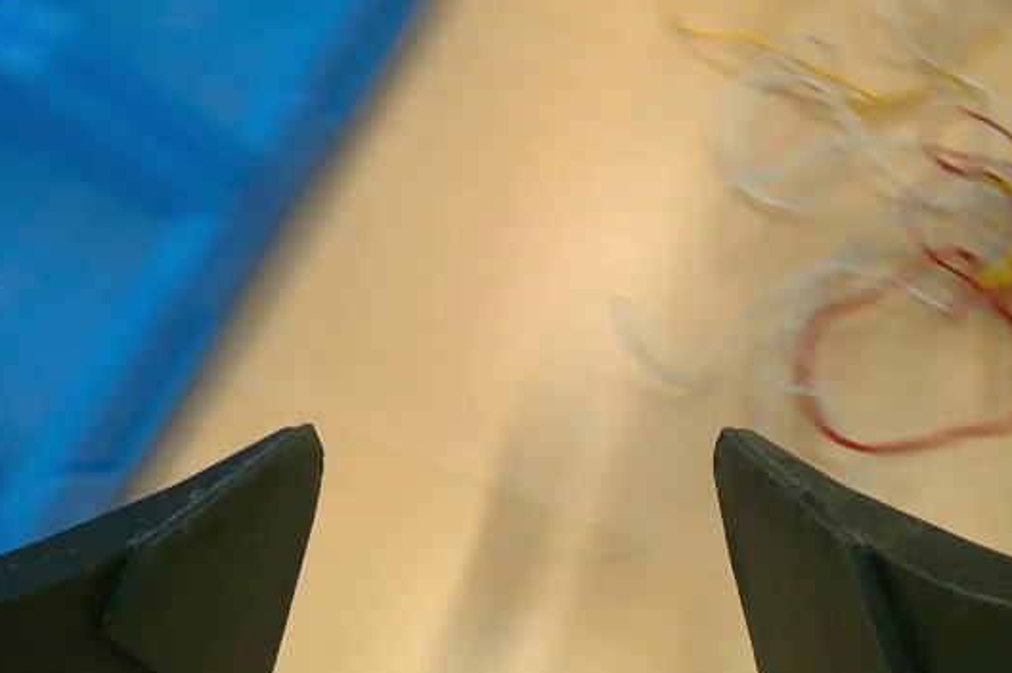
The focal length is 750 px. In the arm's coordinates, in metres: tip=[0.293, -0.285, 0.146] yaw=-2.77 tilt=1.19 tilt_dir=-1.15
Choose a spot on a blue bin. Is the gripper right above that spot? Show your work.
Blue bin: at (150, 58)
Spot straight below the gripper: (571, 508)
Offset right in the picture ≈ -0.181 m
Offset up in the picture ≈ 0.196 m
Picture right, in the arm's axes = (cos(yaw), sin(yaw)) = (cos(-2.77), sin(-2.77)) = (-0.932, -0.363)
Picture up, in the arm's axes = (-sin(yaw), cos(yaw)) = (0.363, -0.932)
Move = offset right * picture right + offset up * picture up = -0.181 * (-0.932, -0.363) + 0.196 * (0.363, -0.932) = (0.240, -0.117) m
Target = tip + move = (0.293, -0.285) + (0.240, -0.117) = (0.533, -0.402) m
Length of the move = sqrt(0.240^2 + (-0.117)^2) = 0.267 m
Lined up (within 0.02 m)? 0.267 >= 0.02, so no
